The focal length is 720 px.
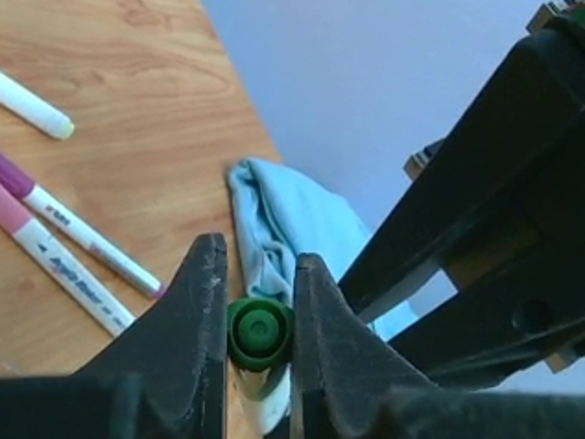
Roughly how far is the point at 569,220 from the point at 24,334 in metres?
0.230

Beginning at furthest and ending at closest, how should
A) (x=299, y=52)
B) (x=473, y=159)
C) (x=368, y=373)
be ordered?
(x=299, y=52), (x=473, y=159), (x=368, y=373)

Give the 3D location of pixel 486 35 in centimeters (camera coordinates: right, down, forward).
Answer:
(18.8, -17.8, 69.5)

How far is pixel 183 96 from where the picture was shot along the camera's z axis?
56.3 centimetres

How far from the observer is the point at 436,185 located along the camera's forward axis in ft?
0.581

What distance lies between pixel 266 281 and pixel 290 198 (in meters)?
0.117

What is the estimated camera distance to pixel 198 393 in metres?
0.077

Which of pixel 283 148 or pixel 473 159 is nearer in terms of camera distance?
pixel 473 159

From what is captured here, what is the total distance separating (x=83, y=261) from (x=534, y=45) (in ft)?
0.869

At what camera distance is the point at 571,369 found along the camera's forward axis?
0.727 m

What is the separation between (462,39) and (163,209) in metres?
0.388

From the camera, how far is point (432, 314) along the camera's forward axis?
0.584 ft

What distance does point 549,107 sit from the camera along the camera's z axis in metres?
0.155

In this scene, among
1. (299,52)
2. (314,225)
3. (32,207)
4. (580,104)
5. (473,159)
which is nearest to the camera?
(580,104)

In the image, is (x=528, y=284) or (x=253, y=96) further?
(x=253, y=96)

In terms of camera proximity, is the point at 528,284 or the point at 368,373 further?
the point at 528,284

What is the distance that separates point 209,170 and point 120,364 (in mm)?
466

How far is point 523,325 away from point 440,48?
0.581 m

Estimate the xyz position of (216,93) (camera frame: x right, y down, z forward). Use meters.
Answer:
(-0.067, -0.112, 0.632)

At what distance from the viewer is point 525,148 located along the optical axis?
0.161 meters

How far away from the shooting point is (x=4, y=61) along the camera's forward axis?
37.2 centimetres

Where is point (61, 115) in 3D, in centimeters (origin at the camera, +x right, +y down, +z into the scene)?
(-12.3, -5.6, 37.7)

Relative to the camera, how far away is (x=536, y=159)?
16.2 cm
